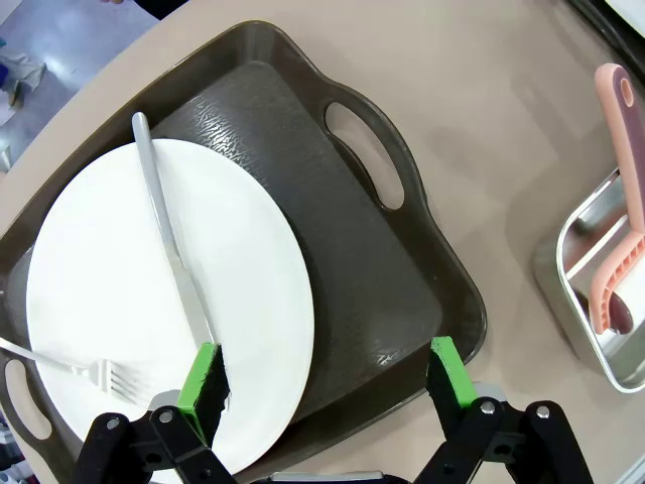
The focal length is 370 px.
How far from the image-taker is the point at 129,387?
0.238 metres

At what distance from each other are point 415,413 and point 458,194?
0.502ft

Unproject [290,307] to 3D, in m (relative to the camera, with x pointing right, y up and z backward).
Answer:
(-0.018, -0.036, -0.221)

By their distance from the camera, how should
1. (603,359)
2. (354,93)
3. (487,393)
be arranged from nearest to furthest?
1. (487,393)
2. (603,359)
3. (354,93)

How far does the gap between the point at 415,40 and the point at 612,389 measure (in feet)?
1.048

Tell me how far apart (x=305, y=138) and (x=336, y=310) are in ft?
0.398

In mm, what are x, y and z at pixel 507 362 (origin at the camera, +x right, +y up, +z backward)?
(129, -79, -222)

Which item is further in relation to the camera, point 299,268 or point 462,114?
point 462,114

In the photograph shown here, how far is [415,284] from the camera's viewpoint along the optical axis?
0.766ft

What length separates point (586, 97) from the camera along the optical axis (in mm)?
232

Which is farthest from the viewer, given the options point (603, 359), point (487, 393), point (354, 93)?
point (354, 93)

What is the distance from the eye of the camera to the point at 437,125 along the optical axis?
0.804ft

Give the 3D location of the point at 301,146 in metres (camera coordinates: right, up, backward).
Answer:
(-0.013, 0.072, -0.253)

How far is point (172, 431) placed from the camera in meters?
0.085

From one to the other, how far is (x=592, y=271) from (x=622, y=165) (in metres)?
0.090

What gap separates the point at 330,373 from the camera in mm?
234

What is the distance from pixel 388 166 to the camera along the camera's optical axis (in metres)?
0.247

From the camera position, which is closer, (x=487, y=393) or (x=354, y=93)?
(x=487, y=393)

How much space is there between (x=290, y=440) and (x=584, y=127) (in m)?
0.325

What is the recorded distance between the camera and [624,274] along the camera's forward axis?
17.5 centimetres

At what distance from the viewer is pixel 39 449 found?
23.6cm

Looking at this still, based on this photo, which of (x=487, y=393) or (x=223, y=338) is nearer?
(x=487, y=393)

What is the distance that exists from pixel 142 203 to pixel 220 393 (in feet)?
0.578
